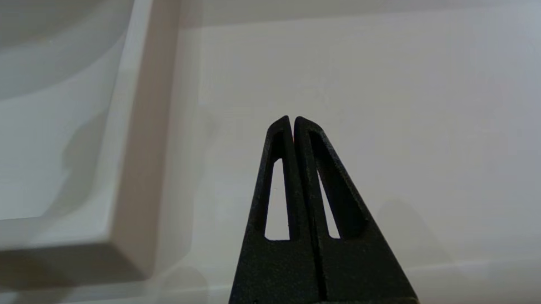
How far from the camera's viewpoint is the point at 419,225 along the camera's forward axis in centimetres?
23.5

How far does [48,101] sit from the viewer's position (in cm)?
35.3

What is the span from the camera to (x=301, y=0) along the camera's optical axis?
364mm

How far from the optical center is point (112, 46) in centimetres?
35.9

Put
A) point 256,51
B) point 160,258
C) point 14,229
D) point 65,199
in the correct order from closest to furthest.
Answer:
point 14,229
point 160,258
point 65,199
point 256,51

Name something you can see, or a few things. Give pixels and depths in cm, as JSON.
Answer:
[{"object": "counter", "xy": [385, 69], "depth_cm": 30.9}]

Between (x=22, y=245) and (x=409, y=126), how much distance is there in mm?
262

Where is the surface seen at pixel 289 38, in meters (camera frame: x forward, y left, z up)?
(0.336, -0.018, 0.108)

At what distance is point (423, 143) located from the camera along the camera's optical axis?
0.267 metres

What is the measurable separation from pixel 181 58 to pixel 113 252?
197 millimetres

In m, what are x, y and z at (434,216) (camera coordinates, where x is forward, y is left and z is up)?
(0.238, -0.109, -0.043)

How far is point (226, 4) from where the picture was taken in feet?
1.202

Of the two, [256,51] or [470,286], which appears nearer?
[470,286]

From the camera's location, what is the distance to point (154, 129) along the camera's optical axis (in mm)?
260

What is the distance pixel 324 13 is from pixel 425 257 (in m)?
0.245

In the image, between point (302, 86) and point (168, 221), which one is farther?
point (302, 86)

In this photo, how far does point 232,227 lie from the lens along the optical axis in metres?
0.243

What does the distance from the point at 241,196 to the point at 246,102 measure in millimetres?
86
